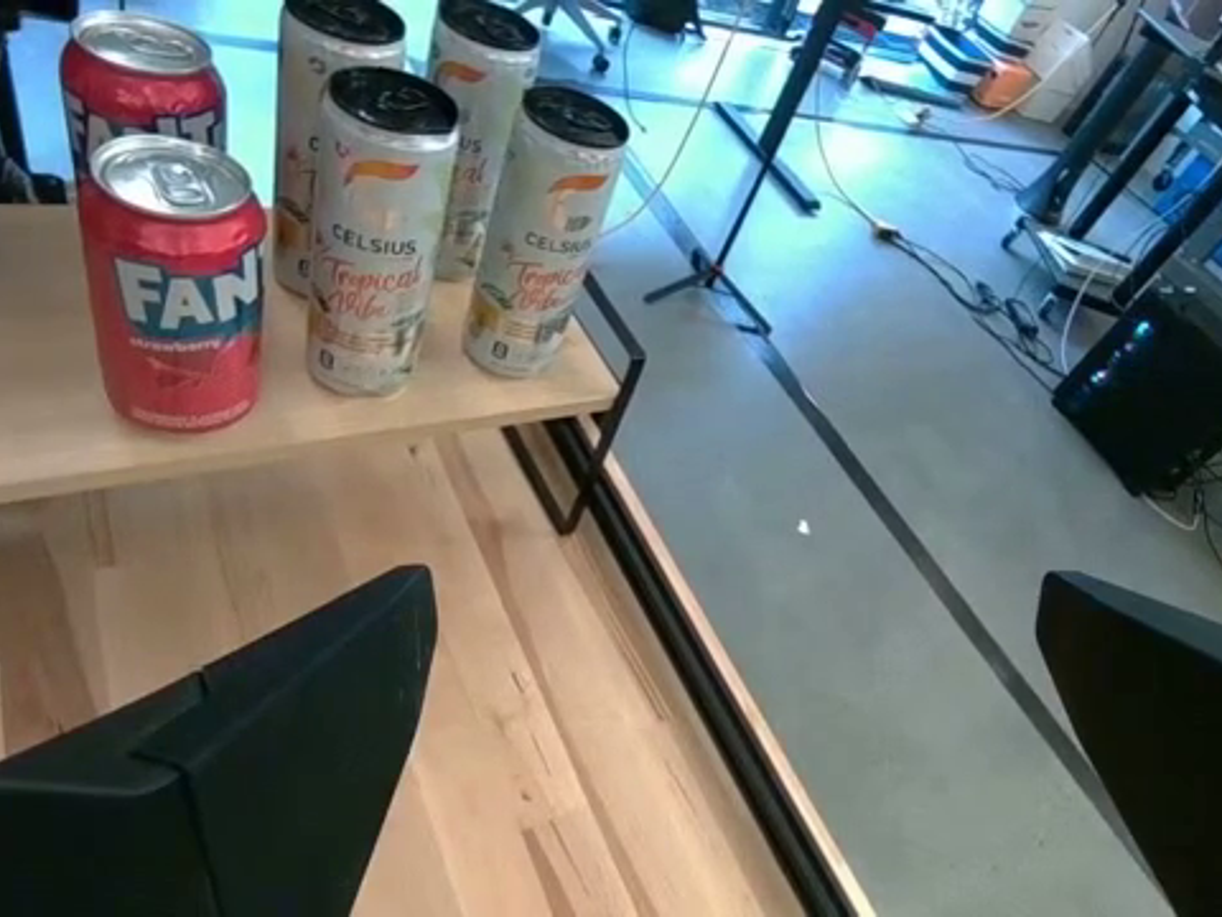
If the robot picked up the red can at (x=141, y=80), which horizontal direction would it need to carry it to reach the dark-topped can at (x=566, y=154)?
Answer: right
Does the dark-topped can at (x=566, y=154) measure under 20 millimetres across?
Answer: no
